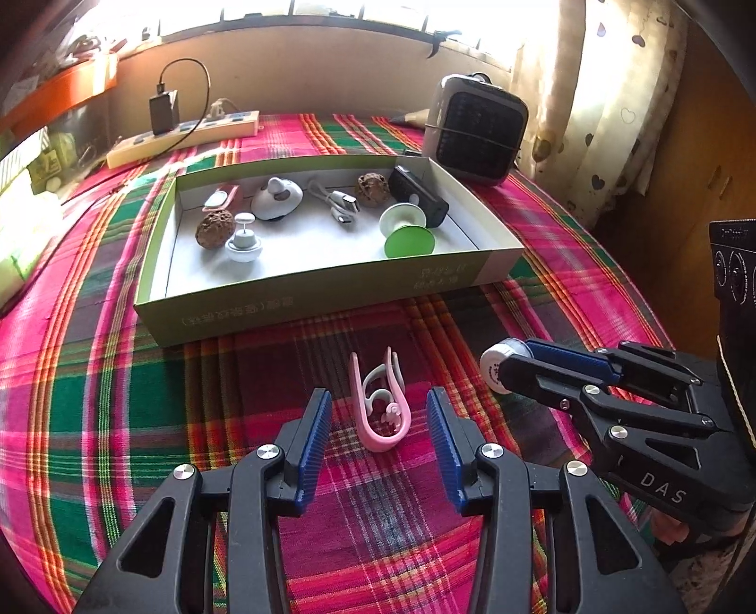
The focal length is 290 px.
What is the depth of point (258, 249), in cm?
16.5
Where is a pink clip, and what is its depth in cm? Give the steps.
Pixel: (397, 414)
Endpoints: (352, 405), (404, 394)
Apparent span = sqrt((404 - 352)^2 + (405 - 394)^2) = 53 px
Actual span ≈ 2.4 cm
Depth = focal length * actual span / apparent span = 290 * 2.4 / 53 = 13.1 cm
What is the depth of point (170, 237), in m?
0.162
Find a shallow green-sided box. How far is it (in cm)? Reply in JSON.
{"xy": [313, 276], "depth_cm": 13.2}
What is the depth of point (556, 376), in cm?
11.0
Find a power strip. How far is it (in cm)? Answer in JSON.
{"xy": [237, 124], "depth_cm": 30.3}
